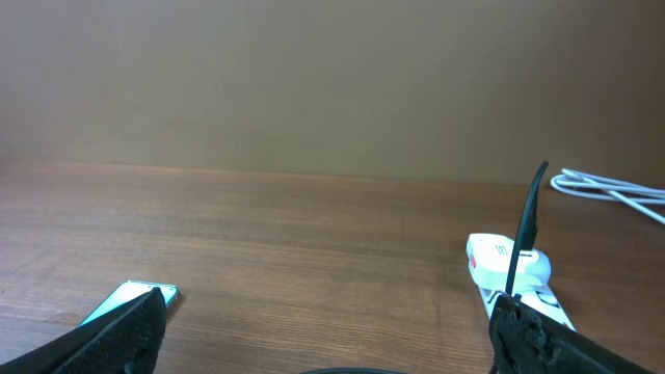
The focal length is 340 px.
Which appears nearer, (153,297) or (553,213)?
(153,297)

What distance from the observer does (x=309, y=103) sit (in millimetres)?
596

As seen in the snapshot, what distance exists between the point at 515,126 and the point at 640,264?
26.3cm

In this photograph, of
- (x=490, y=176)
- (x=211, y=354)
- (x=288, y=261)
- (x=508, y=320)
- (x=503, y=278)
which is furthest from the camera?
(x=490, y=176)

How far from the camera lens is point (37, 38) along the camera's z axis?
0.605 meters

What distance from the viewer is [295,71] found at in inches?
22.63

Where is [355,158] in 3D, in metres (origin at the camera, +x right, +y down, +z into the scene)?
(0.050, -0.052, 0.630)

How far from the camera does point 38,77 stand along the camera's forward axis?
0.637 metres

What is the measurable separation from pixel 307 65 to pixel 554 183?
1.574 ft

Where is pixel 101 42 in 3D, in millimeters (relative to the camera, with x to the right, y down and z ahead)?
(-405, -257, 594)

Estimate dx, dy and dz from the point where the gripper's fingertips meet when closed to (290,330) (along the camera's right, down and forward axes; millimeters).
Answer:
(-36, 102, 223)

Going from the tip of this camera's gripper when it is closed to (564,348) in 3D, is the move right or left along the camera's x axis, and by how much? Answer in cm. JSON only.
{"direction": "right", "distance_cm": 4.7}

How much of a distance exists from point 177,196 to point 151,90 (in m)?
0.216

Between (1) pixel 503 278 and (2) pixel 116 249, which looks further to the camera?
(2) pixel 116 249

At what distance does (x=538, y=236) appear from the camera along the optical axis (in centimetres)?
46.3

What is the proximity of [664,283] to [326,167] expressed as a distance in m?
0.490

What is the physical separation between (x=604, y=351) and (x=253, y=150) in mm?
625

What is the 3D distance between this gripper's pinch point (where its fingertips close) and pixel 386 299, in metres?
0.279

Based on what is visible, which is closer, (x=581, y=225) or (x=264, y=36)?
(x=581, y=225)

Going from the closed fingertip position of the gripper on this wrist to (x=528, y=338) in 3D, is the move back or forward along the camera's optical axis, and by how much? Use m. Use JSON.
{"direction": "back", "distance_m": 0.017}

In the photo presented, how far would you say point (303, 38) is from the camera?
55.1 centimetres

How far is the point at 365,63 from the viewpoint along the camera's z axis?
556mm

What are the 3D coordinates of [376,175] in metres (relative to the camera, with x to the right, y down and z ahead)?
(0.090, -0.021, 0.639)

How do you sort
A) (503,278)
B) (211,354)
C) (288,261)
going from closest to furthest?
(211,354)
(503,278)
(288,261)

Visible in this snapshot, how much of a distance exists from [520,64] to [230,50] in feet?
1.556

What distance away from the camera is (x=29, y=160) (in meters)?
0.716

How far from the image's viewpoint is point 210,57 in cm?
58.2
